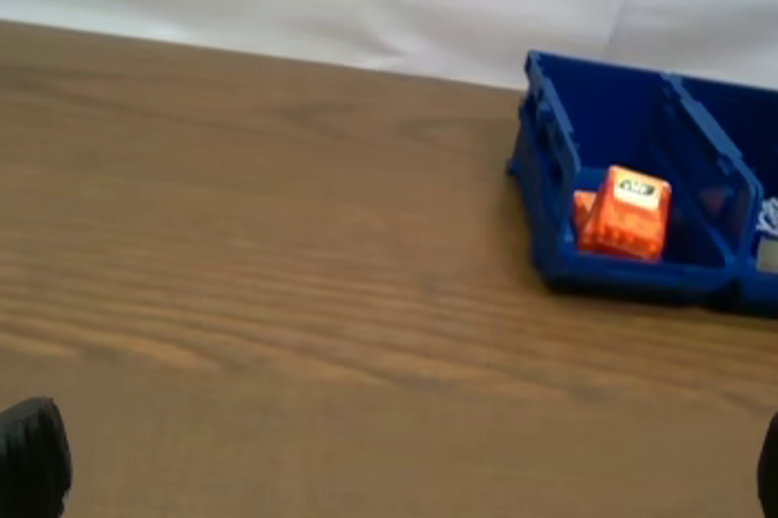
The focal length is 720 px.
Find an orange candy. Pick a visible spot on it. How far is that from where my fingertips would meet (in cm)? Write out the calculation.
Where the fingertips would meet: at (400, 451), depth ~ 9.6 cm
Orange candy: at (628, 218), depth ~ 39.0 cm
Forward = object depth - fingertip depth = 39.0 - 9.6 = 29.4 cm
Right of the fingertips ~ 12.4 cm
Down from the fingertips ~ -1.8 cm
Distance = sqrt(forward**2 + right**2 + down**2) = sqrt(29.4**2 + 12.4**2 + (-1.8)**2) = 32.0 cm
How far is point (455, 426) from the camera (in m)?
0.310
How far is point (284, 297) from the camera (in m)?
0.361
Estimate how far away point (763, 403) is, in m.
0.349
